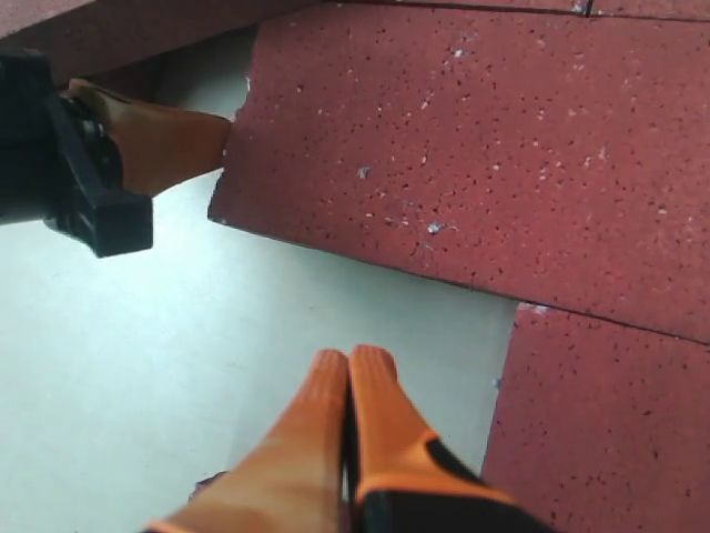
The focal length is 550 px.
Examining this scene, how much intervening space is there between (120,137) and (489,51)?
16.1 cm

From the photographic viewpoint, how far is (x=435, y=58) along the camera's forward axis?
0.815 feet

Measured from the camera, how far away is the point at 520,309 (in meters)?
0.22

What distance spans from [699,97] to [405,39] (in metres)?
0.12

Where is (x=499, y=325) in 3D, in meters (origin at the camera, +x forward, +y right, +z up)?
(0.265, 0.071, -0.040)

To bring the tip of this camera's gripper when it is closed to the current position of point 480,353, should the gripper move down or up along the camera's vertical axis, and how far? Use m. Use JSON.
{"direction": "down", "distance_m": 0.022}

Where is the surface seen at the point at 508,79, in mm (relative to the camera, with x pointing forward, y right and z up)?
(235, 66, 70)

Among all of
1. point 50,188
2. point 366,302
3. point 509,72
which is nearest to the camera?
point 50,188

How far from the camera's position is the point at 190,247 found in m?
0.34

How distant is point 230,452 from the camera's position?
31.0 cm

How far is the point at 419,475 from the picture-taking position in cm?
7.1

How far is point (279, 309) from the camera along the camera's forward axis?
0.31m

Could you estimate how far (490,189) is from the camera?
230 millimetres

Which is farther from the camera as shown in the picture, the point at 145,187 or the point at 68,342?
the point at 68,342

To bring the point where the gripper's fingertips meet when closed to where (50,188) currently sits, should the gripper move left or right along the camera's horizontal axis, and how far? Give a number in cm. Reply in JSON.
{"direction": "left", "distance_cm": 11.2}

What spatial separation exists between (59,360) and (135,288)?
76mm

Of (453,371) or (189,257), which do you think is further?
(189,257)

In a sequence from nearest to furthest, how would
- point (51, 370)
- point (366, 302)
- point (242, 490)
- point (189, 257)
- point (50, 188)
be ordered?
1. point (242, 490)
2. point (50, 188)
3. point (366, 302)
4. point (189, 257)
5. point (51, 370)

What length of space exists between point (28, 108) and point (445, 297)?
19.6cm

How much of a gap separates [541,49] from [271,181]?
0.14m

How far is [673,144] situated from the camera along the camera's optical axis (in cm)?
20.9

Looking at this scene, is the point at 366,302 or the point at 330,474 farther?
the point at 366,302

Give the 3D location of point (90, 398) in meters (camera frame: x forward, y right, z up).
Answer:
(0.352, -0.168, -0.099)

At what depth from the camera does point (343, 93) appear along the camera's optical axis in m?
0.26

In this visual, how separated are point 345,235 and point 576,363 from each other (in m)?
0.11

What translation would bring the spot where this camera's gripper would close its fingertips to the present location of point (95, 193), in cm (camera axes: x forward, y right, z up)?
(6.5, -8.6, 4.9)

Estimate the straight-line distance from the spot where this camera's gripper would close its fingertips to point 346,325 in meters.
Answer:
0.17
